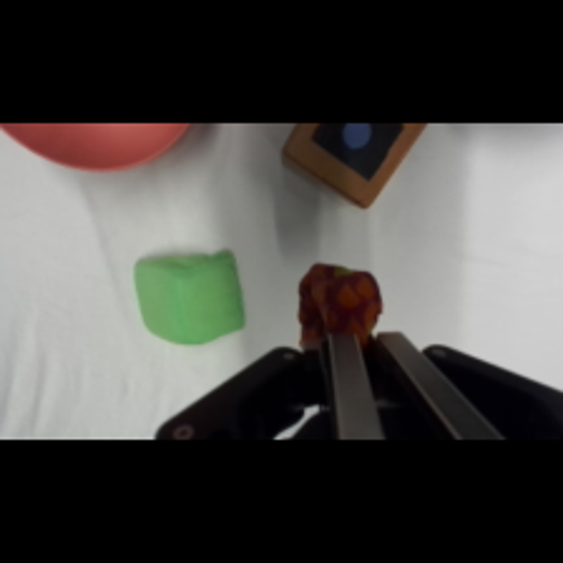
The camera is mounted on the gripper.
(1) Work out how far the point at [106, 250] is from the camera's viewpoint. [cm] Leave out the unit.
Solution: 30.2
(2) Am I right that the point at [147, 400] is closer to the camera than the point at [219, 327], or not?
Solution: Nope
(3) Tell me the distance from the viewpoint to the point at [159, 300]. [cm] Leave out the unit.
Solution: 28.4
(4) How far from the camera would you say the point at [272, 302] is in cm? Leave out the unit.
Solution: 32.4
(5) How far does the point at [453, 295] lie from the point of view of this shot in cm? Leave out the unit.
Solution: 32.6
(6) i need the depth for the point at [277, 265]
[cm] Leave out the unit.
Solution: 31.1
